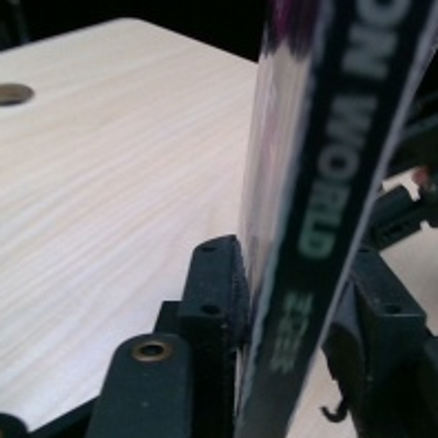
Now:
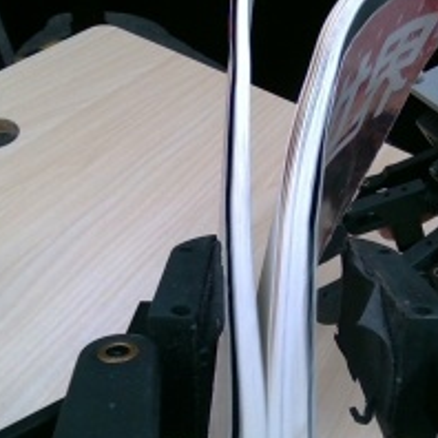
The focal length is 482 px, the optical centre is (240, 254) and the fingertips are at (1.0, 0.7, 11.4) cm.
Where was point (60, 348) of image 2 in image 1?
[49, 289]
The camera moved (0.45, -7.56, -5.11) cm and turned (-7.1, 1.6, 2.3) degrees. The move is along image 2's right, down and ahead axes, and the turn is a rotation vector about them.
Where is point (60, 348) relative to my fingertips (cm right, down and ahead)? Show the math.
In image 1: (49, 289)
Lens distortion: small
With the camera's turn undone = (49, 289) rotated by (7.1, -1.6, -2.3) degrees = (34, 237)
Shift in y = 237 - 348 = -111 px
Pixels from centre = 237 - 254 = -17 px
Depth = (focal length · move down - pixels from centre · move ahead) / shift = (482 · (-7.56) - (-17) · (-5.11)) / (-111) = (-3643.92 - 86.87) / (-111) = -3730.79 / (-111) = 33.6 cm
Right of the camera = (x - centre x) · depth / focal length = (60 - 240) · 33.6 / 482 = -12.5 cm
Down from the camera = (y - centre y) · depth / focal length = (348 - 254) · 33.6 / 482 = 6.6 cm
Offset = (right, down, depth) - fingertips = (-12.5, 6.6, 33.6) - (1.0, 0.7, 11.4) = (-13.5, 5.9, 22.2) cm
Between the fingers? no
